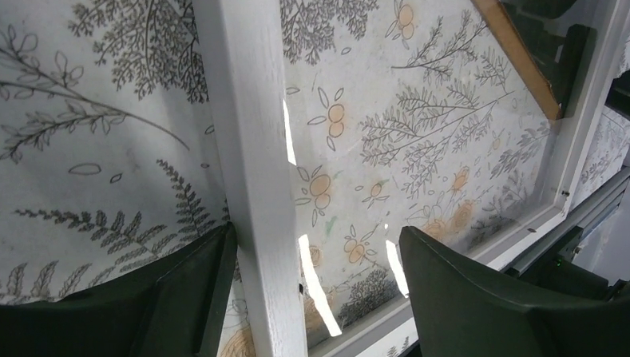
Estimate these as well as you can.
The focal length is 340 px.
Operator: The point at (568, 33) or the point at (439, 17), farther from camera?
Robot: the point at (568, 33)
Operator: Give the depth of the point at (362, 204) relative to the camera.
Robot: 20.0 centimetres
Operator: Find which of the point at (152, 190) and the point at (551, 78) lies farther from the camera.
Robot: the point at (551, 78)
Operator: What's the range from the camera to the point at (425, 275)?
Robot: 11.2 centimetres
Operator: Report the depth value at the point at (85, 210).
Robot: 11.8 centimetres
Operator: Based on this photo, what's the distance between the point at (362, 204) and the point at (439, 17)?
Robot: 11.0 centimetres
